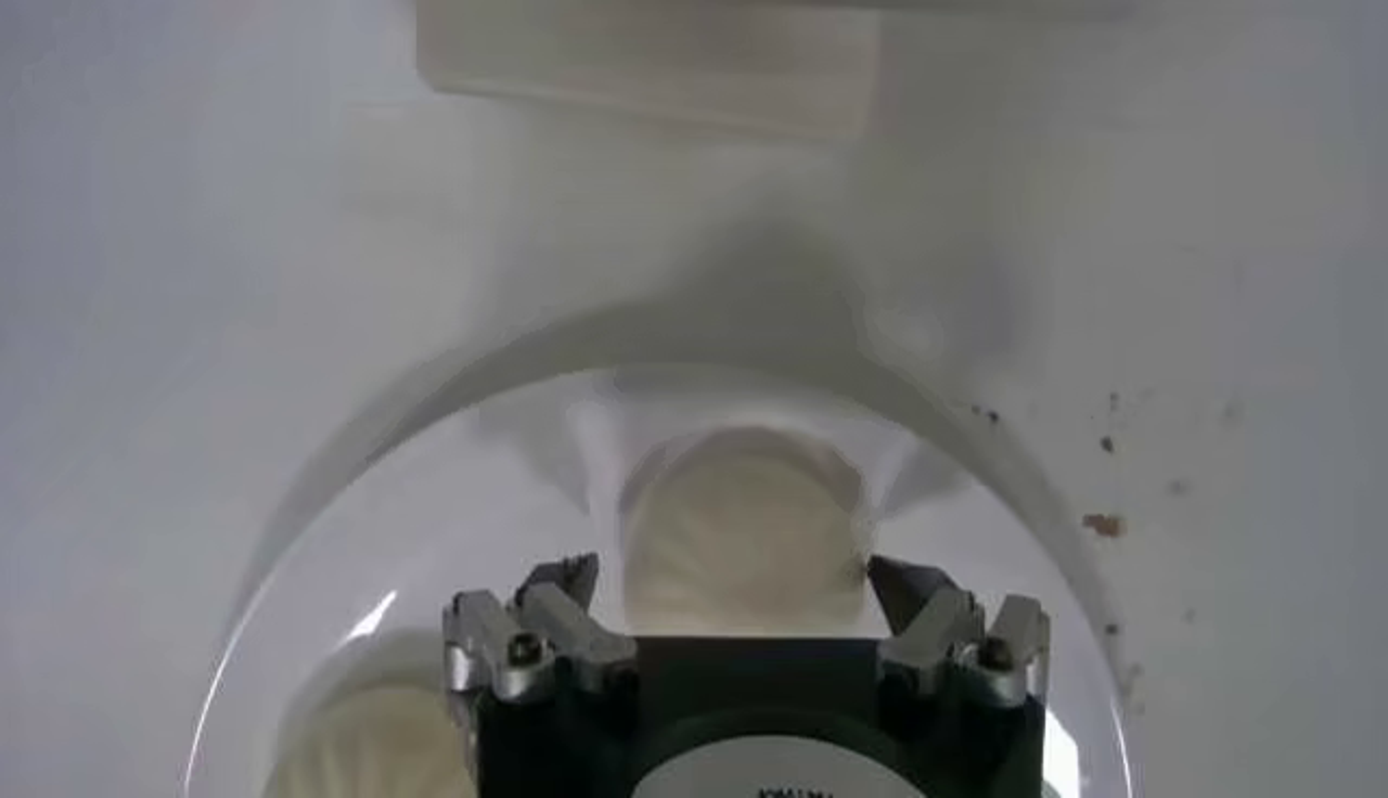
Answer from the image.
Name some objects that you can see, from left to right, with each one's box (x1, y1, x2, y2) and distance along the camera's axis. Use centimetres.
1. white plate: [184, 366, 1132, 798], 23.9 cm
2. brown crumb: [1082, 514, 1126, 538], 26.3 cm

